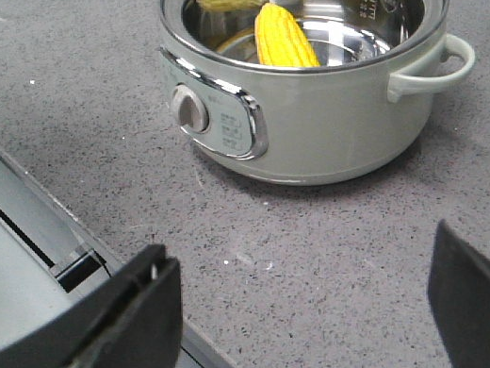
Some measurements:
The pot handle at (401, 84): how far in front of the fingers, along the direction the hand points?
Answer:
0.219 m.
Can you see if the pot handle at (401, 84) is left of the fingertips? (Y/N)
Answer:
N.
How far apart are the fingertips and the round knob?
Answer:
0.259 m.
